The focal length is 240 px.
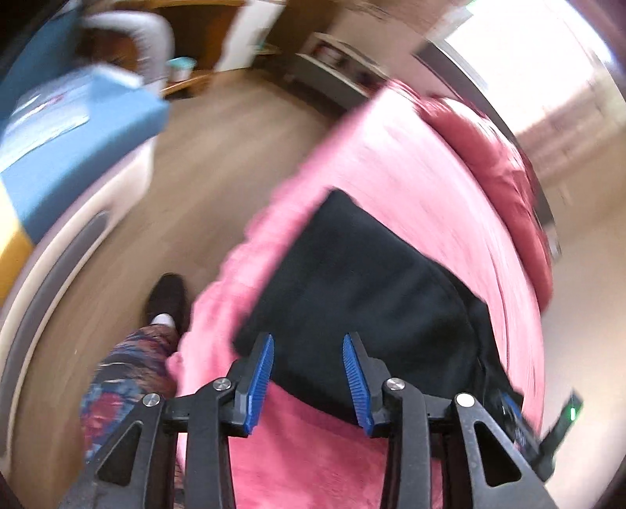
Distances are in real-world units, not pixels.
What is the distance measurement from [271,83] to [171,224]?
1230mm

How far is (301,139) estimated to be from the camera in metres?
1.064

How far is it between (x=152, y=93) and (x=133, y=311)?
531 mm

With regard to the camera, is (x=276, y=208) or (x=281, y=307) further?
(x=276, y=208)

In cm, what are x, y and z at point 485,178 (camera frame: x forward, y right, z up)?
(86.6, 86.6, 46.3)

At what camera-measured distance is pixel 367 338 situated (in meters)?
0.199

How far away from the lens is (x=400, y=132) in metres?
0.530

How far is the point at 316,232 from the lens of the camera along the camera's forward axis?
217 mm

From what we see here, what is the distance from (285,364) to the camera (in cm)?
16.6

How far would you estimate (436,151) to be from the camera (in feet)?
2.103

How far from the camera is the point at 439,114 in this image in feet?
2.538

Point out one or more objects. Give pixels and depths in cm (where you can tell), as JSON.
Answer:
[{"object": "blue box", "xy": [51, 117]}, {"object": "pants", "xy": [352, 290], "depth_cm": 21.0}]

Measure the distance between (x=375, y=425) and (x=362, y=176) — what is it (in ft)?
1.139

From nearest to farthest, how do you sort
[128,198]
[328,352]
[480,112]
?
[328,352], [128,198], [480,112]

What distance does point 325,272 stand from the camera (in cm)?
20.6

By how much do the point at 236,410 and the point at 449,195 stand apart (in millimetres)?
631

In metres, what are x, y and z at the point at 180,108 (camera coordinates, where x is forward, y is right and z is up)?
(0.776, -0.567, 0.738)

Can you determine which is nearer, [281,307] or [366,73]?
[281,307]
